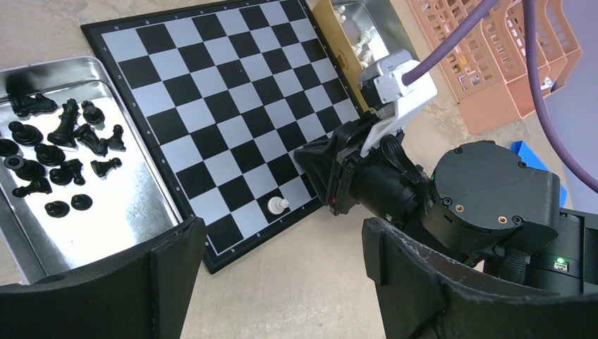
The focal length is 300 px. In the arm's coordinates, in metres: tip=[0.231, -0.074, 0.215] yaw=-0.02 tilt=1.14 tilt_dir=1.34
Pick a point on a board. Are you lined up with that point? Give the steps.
Board: pixel (225, 72)
Going straight down, the gripper lands at: (218, 239)
Offset right in the picture: about -0.009 m, after correcting for the viewing angle (in raw pixels, the point is right of the landing spot)
Offset up in the picture: about 0.191 m
Picture right, in the arm's axes = (cos(yaw), sin(yaw)) = (cos(-0.02), sin(-0.02)) = (1.000, -0.020)
Picture up, in the arm's axes = (-sin(yaw), cos(yaw)) = (0.020, 1.000)
Move = offset right * picture right + offset up * picture up = -0.009 * (1.000, -0.020) + 0.191 * (0.020, 1.000) = (-0.005, 0.191) m
Target = tip + move = (0.231, -0.074) + (-0.005, 0.191) = (0.226, 0.117) m
Length of the move = sqrt((-0.005)^2 + 0.191^2) = 0.191 m
Lined up (within 0.02 m)? 0.191 >= 0.02, so no
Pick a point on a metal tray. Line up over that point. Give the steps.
Metal tray: pixel (55, 245)
Going straight down, the gripper lands at: (218, 239)
Offset right in the picture: about -0.140 m
Offset up in the picture: about -0.009 m
Picture right, in the arm's axes = (cos(yaw), sin(yaw)) = (cos(-0.02), sin(-0.02)) = (1.000, -0.020)
Picture up, in the arm's axes = (-sin(yaw), cos(yaw)) = (0.020, 1.000)
Move = offset right * picture right + offset up * picture up = -0.140 * (1.000, -0.020) + (-0.009) * (0.020, 1.000) = (-0.140, -0.006) m
Target = tip + move = (0.231, -0.074) + (-0.140, -0.006) = (0.091, -0.080) m
Length of the move = sqrt((-0.140)^2 + (-0.006)^2) = 0.140 m
Lined up before moving (within 0.02 m)? 0.140 >= 0.02, so no
